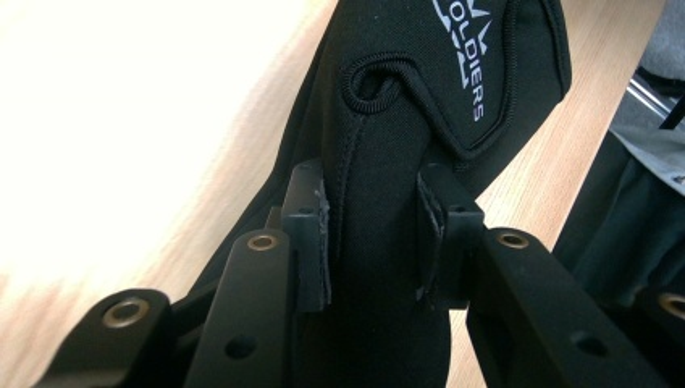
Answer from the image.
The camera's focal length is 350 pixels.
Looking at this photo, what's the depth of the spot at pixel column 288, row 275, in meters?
0.065
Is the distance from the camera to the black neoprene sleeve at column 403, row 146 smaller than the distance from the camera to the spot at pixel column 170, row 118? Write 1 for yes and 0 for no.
1
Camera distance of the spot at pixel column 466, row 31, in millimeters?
88
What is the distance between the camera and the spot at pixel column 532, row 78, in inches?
4.2
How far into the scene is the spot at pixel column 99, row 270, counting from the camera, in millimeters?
165
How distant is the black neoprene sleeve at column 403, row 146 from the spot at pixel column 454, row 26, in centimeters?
3.2
